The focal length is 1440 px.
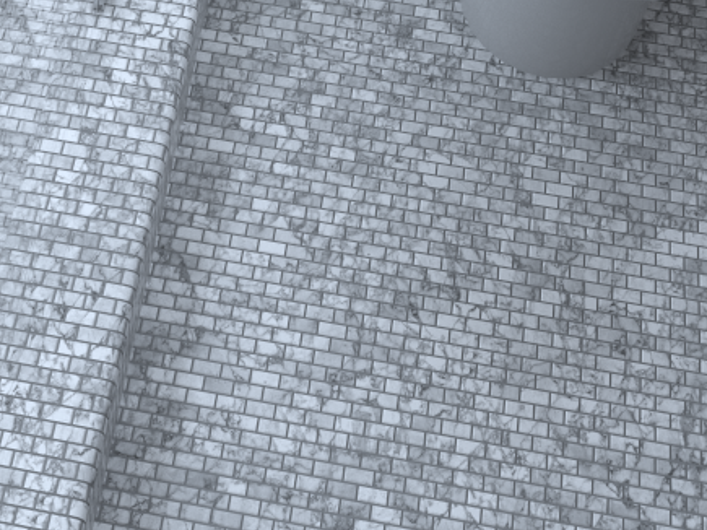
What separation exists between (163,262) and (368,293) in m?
0.23

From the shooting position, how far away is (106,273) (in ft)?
4.82

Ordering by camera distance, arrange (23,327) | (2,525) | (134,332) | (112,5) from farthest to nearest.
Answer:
(112,5)
(134,332)
(23,327)
(2,525)

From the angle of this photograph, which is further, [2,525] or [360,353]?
[360,353]

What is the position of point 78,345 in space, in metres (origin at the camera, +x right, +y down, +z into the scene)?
(-0.27, 0.08, 1.43)

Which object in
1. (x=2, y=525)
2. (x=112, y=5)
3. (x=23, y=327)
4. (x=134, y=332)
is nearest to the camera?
(x=2, y=525)

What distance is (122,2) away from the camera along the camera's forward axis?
1.64 meters

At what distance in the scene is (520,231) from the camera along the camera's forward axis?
1683mm

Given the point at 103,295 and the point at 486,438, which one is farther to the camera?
the point at 486,438

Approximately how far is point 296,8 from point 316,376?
495 millimetres

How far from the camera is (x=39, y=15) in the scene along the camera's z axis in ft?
6.47

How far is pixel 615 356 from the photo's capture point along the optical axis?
162cm

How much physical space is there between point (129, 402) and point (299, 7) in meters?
0.57

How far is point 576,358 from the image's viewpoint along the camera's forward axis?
1618mm

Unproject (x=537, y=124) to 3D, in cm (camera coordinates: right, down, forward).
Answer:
(22, -17, 176)

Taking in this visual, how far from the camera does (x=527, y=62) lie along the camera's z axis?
1.77 m

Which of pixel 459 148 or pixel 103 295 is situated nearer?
pixel 103 295

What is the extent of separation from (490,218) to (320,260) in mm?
205

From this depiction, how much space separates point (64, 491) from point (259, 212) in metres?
0.43

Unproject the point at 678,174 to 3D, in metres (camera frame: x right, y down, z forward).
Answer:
(0.38, -0.11, 1.75)

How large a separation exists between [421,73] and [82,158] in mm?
461

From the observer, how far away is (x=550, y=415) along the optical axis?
5.19 feet

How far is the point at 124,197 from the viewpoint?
152cm
